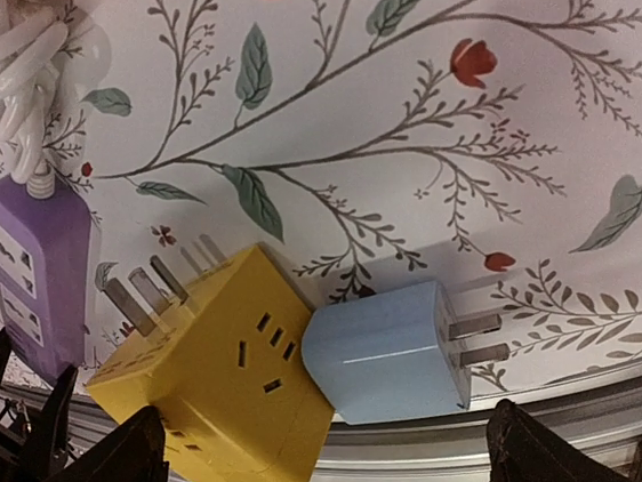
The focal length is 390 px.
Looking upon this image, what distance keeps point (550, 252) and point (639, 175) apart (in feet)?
0.115

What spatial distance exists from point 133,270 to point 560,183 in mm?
166

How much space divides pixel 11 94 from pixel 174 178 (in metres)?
0.067

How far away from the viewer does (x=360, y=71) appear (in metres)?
0.092

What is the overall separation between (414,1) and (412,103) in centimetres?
2.6

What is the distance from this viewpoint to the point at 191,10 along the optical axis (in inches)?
3.75

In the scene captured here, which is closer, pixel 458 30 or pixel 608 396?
pixel 458 30

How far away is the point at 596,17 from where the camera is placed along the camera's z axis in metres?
0.066

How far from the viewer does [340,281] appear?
0.420ft

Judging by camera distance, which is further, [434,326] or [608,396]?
[608,396]

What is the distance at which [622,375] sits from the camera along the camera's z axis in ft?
0.404

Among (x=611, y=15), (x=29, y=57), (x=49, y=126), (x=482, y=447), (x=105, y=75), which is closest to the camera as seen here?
(x=611, y=15)

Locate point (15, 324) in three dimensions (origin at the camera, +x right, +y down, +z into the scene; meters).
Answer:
(-0.181, 0.051, 0.179)

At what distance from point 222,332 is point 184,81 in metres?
0.075

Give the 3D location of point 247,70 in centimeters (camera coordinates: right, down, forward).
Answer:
(-2.1, -4.8, 10.1)

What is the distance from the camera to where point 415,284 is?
11.1 centimetres

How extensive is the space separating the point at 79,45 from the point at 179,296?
101mm

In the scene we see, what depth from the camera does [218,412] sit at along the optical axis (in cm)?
8.9

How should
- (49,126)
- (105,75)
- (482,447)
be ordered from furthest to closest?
(482,447)
(49,126)
(105,75)

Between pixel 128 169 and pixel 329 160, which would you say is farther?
pixel 128 169

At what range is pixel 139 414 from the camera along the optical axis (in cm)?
8.5

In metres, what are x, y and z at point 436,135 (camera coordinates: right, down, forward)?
(0.030, -0.027, 0.095)

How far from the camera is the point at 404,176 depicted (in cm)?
10.3
